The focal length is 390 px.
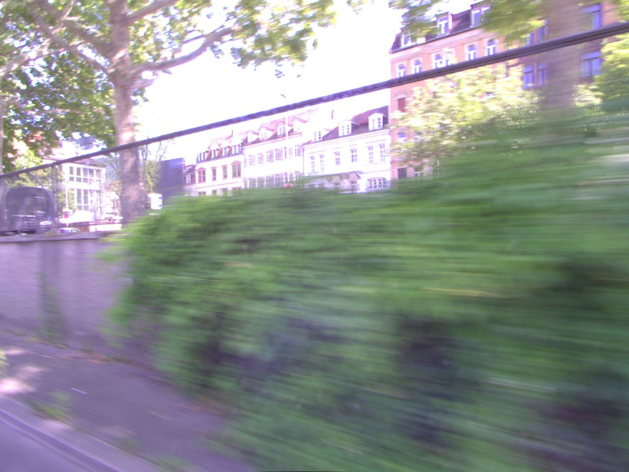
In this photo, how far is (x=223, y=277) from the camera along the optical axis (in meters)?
2.83

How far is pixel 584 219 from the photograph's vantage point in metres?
1.80

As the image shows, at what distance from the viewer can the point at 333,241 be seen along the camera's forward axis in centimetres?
265

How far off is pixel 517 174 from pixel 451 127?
0.61 metres

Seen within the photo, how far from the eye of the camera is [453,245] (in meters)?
2.20

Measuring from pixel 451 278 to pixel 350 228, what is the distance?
783 millimetres

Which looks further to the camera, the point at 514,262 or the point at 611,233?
the point at 514,262

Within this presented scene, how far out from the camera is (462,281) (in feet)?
6.64

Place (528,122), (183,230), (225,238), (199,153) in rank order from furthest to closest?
1. (199,153)
2. (183,230)
3. (225,238)
4. (528,122)

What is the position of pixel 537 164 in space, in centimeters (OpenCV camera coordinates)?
(126, -39, 225)

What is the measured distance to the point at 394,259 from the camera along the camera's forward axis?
227cm

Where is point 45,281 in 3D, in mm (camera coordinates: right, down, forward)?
(-3694, 595, 5159)

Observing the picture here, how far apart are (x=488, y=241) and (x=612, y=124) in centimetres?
87

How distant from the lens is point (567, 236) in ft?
6.18

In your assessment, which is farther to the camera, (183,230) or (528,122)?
(183,230)

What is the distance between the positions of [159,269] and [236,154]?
124 centimetres

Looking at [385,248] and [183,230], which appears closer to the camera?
[385,248]

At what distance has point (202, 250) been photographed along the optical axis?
327cm

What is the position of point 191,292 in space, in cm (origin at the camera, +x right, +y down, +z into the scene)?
(-95, 41, 292)

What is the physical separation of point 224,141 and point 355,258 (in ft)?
6.62

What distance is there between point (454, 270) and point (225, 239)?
5.33 feet

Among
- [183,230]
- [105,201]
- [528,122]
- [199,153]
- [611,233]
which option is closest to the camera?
[611,233]

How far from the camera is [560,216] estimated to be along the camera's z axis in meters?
1.95
